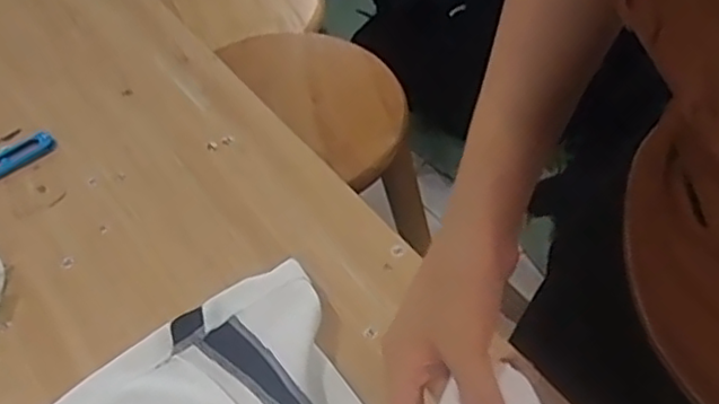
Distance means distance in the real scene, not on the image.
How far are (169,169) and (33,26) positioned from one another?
26.9 centimetres

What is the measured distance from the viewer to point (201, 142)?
2.118 ft

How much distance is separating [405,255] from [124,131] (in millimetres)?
286

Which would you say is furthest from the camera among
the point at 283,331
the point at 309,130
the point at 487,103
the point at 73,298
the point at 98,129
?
the point at 309,130

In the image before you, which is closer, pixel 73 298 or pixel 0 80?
pixel 73 298

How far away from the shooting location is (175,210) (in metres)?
0.60

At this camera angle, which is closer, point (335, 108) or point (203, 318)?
point (203, 318)

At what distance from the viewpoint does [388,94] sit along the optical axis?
2.670ft

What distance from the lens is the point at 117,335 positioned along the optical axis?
21.41 inches

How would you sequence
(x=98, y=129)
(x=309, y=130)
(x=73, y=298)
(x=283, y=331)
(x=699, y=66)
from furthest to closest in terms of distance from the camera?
(x=309, y=130) → (x=98, y=129) → (x=73, y=298) → (x=283, y=331) → (x=699, y=66)

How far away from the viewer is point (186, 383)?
48.7 centimetres

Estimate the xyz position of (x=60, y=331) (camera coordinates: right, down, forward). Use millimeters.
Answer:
(-225, 97, 533)

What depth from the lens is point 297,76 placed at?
2.743 feet

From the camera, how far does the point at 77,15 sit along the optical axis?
0.78 meters

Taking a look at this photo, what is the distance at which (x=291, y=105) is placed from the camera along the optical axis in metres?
0.81

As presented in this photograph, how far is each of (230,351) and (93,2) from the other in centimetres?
47.5

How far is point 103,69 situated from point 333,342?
38.0 cm

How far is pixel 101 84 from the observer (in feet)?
2.29

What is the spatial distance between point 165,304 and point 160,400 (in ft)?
0.33

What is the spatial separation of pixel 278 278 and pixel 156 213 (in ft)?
0.47

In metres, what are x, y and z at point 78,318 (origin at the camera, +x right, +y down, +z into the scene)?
(-0.214, 0.089, 0.541)

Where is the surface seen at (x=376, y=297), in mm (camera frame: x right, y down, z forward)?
(12, 70, 531)
